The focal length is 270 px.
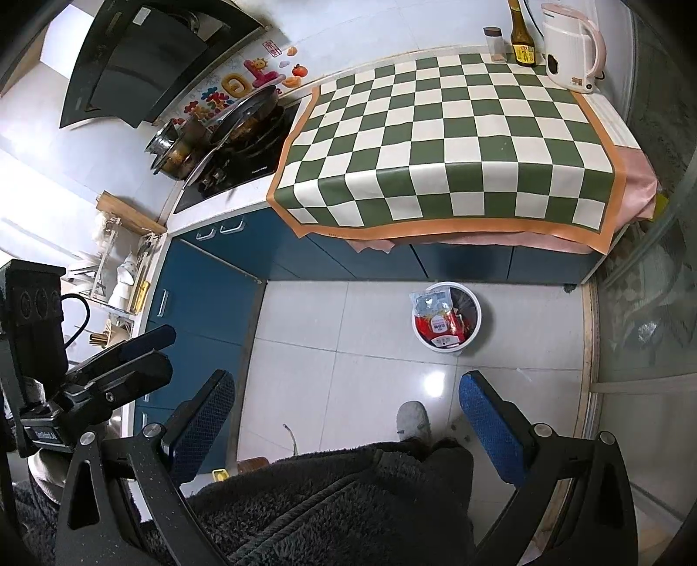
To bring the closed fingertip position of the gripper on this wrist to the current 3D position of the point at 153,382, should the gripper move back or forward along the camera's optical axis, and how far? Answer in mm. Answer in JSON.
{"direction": "back", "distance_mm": 33}

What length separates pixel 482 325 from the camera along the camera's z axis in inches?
41.01

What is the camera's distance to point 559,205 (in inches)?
16.31

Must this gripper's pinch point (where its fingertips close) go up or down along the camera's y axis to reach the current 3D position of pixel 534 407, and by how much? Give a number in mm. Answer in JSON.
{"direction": "down", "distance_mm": 415}

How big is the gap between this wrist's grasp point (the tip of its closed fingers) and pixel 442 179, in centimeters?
48.4

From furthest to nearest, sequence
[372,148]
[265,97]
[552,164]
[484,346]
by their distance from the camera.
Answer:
[484,346] > [265,97] > [372,148] > [552,164]

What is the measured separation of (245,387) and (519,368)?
150.5 cm

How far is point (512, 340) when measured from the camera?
0.962 m

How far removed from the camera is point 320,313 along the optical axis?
144.1 cm

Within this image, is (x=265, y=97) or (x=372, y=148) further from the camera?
(x=265, y=97)

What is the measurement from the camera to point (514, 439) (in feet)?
0.199

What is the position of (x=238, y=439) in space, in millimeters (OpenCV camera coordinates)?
(-713, 921, 1445)

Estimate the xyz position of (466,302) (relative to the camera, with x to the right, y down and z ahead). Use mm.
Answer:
(428, 22, 908)

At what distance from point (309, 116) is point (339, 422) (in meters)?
1.295

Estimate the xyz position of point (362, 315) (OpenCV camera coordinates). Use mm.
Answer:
(69, 95, 1323)

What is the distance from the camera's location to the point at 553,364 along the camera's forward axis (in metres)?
0.843

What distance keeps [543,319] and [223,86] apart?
1679 mm

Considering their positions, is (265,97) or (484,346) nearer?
(265,97)

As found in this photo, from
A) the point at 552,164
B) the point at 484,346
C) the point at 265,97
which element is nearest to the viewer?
the point at 552,164

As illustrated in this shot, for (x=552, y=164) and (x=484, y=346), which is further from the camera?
(x=484, y=346)

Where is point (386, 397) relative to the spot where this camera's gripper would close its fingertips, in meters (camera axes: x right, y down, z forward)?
(0.168, 0.420, 1.014)

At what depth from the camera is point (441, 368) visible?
42.19 inches

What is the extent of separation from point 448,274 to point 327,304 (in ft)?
2.194

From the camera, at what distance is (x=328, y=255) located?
1056 millimetres

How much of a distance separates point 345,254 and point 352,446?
880 mm

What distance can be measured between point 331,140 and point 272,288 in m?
1.182

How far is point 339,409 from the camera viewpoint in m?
1.225
